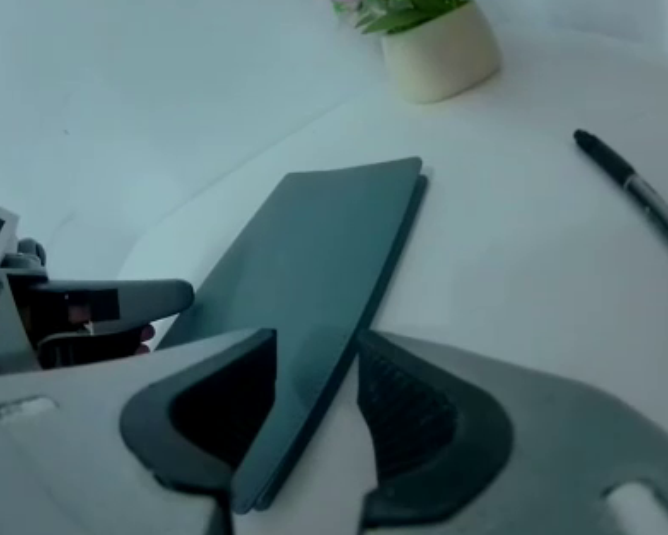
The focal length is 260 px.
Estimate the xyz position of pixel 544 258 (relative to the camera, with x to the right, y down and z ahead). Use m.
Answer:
(0.099, 0.001, 0.107)

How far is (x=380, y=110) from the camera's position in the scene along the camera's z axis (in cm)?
27.0

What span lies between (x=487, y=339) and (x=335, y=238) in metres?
0.094

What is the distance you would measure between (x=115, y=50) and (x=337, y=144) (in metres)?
0.383

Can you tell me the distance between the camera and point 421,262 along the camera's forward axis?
0.142 metres

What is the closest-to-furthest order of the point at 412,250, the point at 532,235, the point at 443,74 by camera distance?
the point at 532,235, the point at 412,250, the point at 443,74

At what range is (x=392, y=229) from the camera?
14.9 cm

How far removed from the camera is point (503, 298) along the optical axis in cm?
11.0

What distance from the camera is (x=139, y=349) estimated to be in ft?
0.570

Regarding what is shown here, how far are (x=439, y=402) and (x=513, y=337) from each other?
6.0 cm

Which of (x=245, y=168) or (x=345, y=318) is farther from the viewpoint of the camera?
(x=245, y=168)

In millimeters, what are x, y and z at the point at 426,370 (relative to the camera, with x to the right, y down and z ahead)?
(27, 31, 76)

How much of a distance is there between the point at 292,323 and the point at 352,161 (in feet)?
0.549

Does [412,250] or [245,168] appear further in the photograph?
[245,168]

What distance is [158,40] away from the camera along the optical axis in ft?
0.739

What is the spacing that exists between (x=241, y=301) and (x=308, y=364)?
57 millimetres

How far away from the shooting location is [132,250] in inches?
17.42

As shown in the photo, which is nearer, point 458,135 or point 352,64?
point 458,135

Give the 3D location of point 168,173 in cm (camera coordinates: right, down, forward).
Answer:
(-30.2, -15.7, 38.9)

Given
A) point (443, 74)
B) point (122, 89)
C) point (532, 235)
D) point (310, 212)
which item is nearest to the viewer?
point (532, 235)

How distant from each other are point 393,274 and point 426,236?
0.029m

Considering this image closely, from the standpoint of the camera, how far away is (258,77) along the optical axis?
297mm

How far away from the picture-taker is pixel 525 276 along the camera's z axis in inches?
4.29
